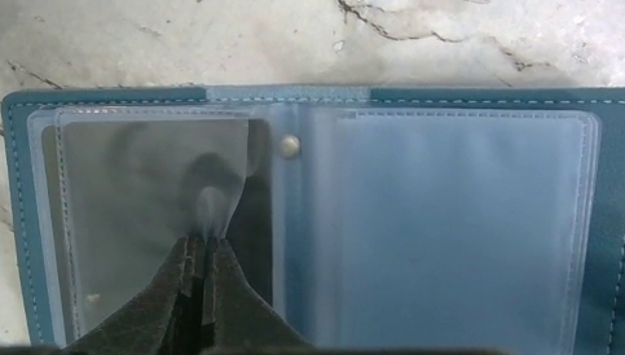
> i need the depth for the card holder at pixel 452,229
15.1 centimetres
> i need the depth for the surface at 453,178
14.8 centimetres
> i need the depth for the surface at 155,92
14.5 centimetres
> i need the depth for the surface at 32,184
15.1 centimetres
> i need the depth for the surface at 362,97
14.3 centimetres
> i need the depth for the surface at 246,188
15.0 centimetres
